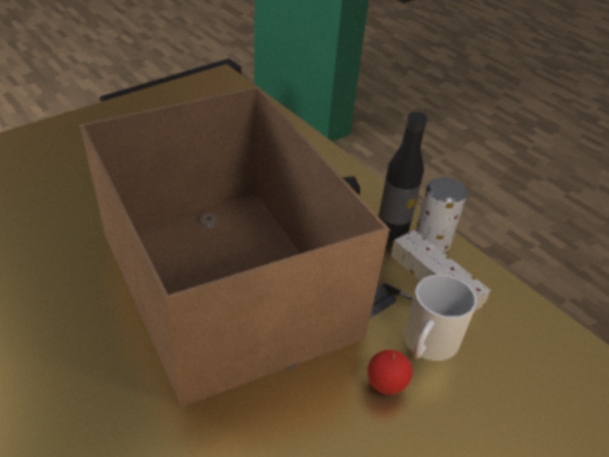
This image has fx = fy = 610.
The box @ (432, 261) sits 40.5 inches from the camera.
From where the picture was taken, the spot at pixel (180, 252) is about 41.6 inches away.
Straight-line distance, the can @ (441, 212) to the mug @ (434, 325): 9.2 inches.
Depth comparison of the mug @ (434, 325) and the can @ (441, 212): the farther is the can.
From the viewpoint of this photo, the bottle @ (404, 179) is 40.6 inches away.
